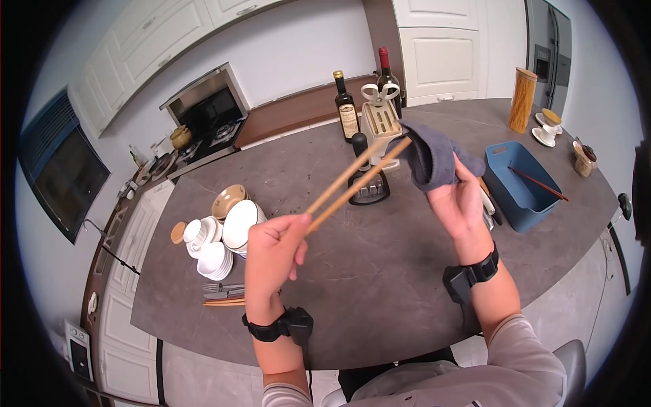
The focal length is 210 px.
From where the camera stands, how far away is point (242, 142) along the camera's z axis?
1.346 m

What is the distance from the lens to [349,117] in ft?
2.156

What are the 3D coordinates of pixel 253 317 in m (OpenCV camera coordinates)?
(-0.104, 0.163, 0.224)

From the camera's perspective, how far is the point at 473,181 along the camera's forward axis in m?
0.239

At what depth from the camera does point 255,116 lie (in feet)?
5.002

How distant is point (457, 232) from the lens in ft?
0.812

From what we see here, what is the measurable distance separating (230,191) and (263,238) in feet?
1.490

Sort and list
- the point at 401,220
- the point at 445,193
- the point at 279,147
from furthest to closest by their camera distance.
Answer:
1. the point at 279,147
2. the point at 401,220
3. the point at 445,193

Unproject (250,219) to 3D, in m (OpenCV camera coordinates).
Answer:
(-0.172, 0.054, 0.411)

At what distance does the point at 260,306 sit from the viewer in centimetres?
22.0

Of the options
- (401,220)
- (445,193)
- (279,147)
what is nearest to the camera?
(445,193)

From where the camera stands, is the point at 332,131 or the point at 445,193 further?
the point at 332,131

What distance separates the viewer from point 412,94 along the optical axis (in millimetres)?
1074

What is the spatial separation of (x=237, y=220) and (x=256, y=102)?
154.3 centimetres

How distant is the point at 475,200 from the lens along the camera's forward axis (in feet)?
0.762

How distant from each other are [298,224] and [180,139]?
5.688 ft

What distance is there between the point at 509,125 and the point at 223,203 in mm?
1138

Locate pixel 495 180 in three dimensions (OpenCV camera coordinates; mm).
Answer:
(425, -35, 418)

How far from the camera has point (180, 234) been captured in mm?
631

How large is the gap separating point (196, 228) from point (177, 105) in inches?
68.31

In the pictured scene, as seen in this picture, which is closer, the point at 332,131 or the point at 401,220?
the point at 401,220

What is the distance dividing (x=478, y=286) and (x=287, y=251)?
0.283 m
